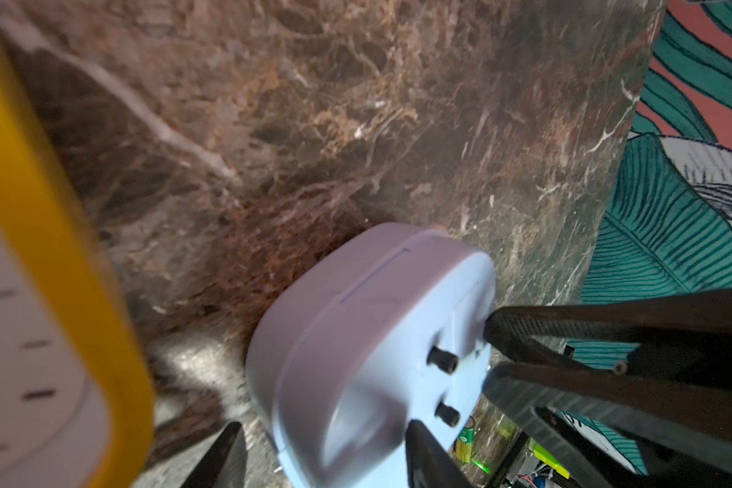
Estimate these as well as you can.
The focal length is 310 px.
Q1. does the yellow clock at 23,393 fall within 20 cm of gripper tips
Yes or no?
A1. Yes.

